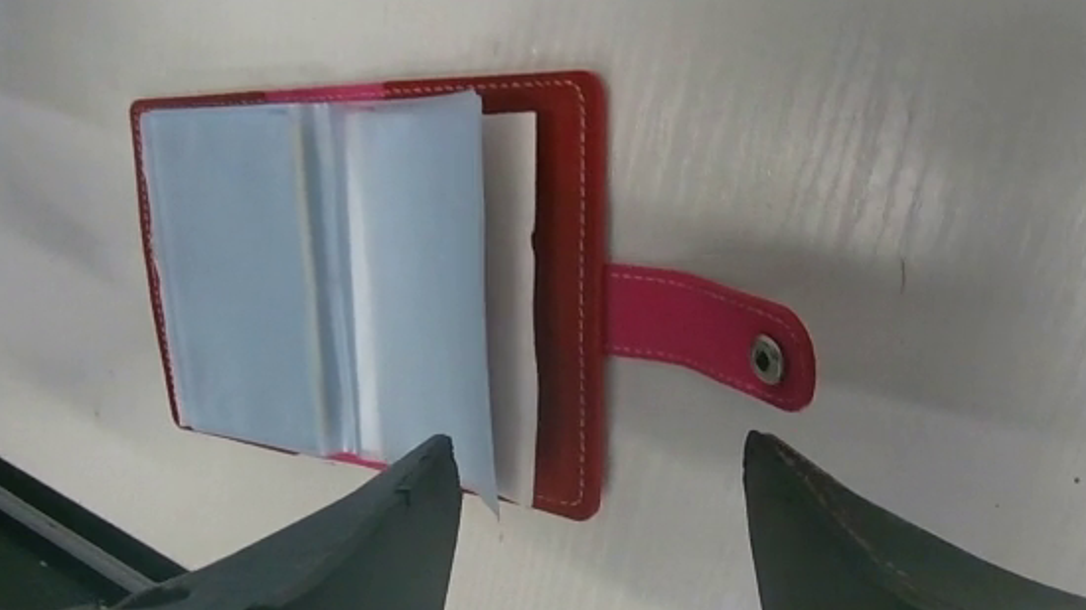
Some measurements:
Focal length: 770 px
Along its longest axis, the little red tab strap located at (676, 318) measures five centimetres.
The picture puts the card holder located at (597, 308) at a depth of eighteen centimetres.
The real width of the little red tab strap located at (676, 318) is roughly two centimetres.
